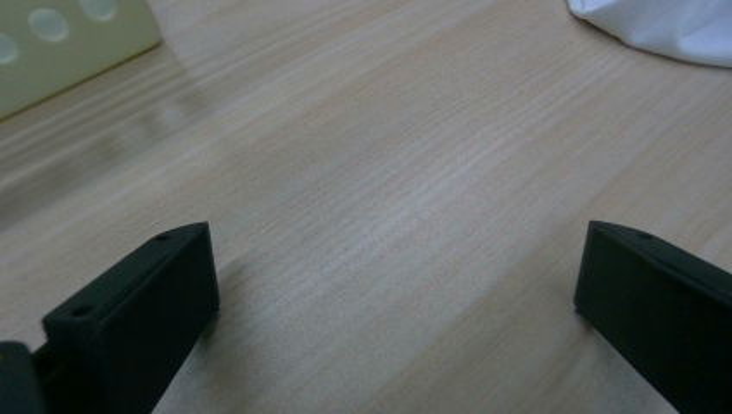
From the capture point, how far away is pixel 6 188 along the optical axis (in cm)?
11.6

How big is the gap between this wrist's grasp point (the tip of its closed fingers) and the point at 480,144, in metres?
0.042

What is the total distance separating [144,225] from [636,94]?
0.173 m

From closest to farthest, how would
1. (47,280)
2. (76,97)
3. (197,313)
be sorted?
(197,313)
(47,280)
(76,97)

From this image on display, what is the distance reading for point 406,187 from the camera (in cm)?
11.7

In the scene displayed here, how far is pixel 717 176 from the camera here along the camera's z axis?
4.71 inches

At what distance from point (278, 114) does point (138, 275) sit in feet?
0.266

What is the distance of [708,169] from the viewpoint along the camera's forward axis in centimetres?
12.1

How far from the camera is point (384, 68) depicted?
0.142 metres

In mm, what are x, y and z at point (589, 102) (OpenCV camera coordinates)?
(80, -38, 134)

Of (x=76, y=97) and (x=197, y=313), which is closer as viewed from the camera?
(x=197, y=313)

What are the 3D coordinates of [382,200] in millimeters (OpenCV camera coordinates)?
(5, -2, 115)

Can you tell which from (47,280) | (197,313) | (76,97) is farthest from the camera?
(76,97)

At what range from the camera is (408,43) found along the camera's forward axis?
0.148 m

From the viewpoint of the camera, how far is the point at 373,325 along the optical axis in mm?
97

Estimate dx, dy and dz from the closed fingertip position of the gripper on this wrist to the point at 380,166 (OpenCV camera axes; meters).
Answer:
(-0.005, -0.021, 0.007)

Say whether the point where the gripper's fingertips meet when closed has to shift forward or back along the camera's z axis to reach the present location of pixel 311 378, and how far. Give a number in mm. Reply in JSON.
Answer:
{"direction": "back", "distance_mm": 22}

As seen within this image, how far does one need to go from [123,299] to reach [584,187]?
0.406 ft

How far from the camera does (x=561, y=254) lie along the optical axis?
4.20 inches

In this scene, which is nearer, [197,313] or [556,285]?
[197,313]

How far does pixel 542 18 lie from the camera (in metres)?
0.156

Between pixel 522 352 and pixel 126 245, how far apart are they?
112mm

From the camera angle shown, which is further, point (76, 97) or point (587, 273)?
point (76, 97)

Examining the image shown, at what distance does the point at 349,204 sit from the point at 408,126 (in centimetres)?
3.6

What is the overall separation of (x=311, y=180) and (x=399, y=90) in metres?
0.049

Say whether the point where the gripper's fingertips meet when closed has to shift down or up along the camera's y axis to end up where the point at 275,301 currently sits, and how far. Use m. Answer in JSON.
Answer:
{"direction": "down", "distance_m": 0.018}

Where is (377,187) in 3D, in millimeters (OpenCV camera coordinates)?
(3, -6, 117)
